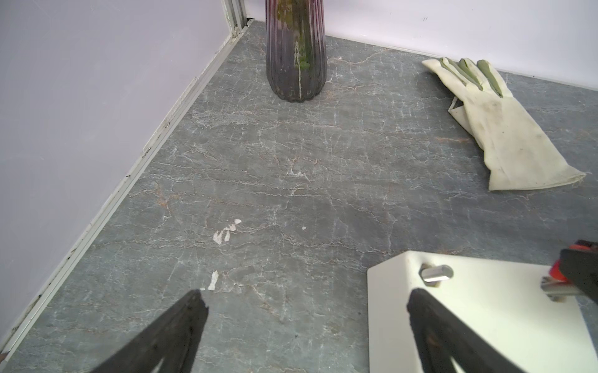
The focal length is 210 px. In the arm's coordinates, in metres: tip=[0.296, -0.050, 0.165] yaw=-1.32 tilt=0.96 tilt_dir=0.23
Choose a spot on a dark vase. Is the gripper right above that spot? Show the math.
Dark vase: at (296, 43)
Where the gripper would land: (298, 303)
Error right in the image ≈ -0.005 m
Error up in the image ≈ 0.309 m
Image right, in the arm's axes = (cos(yaw), sin(yaw)) = (cos(-1.32), sin(-1.32)) = (0.248, -0.969)
Image up, in the arm's axes = (-sin(yaw), cos(yaw)) = (0.969, 0.248)
Move = error right · image right + error up · image up = -0.005 · (0.248, -0.969) + 0.309 · (0.969, 0.248) = (0.298, 0.081) m
Goal = tip + move = (0.296, -0.050) + (0.298, 0.081) = (0.594, 0.031) m
Length of the move = √(0.298² + 0.081²) = 0.309 m
Lined up (within 0.02 m)? 0.309 ≥ 0.02, so no
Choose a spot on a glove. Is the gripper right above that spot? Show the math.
Glove: at (524, 161)
Where the gripper would land: (298, 303)
Error right in the image ≈ 0.326 m
Error up in the image ≈ 0.167 m
Image right, in the arm's axes = (cos(yaw), sin(yaw)) = (cos(-1.32), sin(-1.32)) = (0.248, -0.969)
Image up, in the arm's axes = (-sin(yaw), cos(yaw)) = (0.969, 0.248)
Move = error right · image right + error up · image up = 0.326 · (0.248, -0.969) + 0.167 · (0.969, 0.248) = (0.243, -0.274) m
Goal = tip + move = (0.296, -0.050) + (0.243, -0.274) = (0.539, -0.324) m
Length of the move = √(0.243² + (-0.274)²) = 0.366 m
Lined up (within 0.02 m)? 0.366 ≥ 0.02, so no
